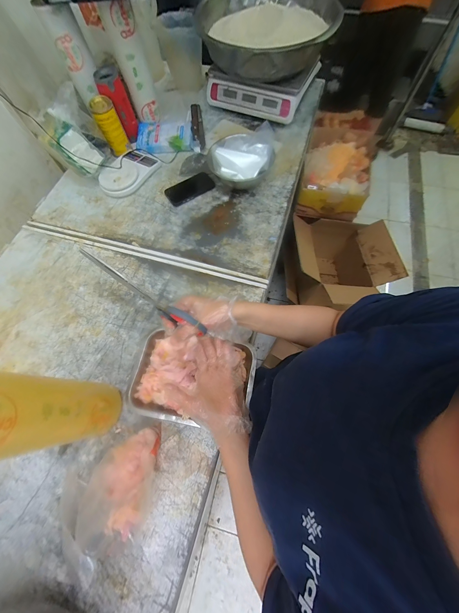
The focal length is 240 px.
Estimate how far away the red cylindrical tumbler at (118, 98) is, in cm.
76.6
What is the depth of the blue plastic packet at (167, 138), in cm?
81.0
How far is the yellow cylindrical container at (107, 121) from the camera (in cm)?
75.8
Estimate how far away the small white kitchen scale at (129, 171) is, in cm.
75.6
